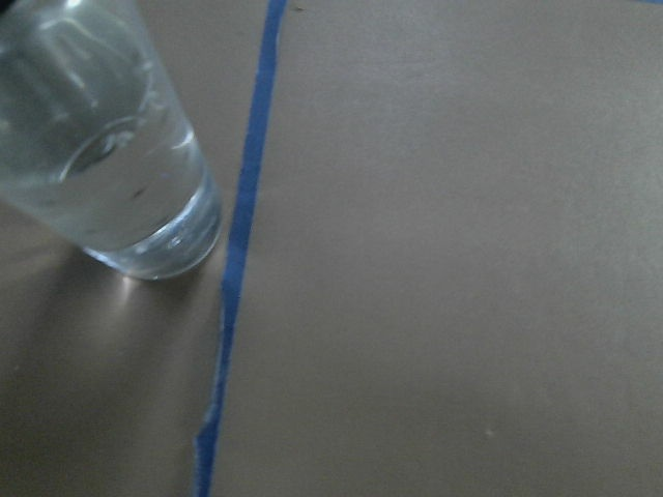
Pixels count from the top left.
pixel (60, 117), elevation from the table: 11.2 cm.
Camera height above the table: 22.2 cm.
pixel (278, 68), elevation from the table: 0.0 cm.
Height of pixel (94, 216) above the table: 7.4 cm.
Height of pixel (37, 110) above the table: 11.8 cm.
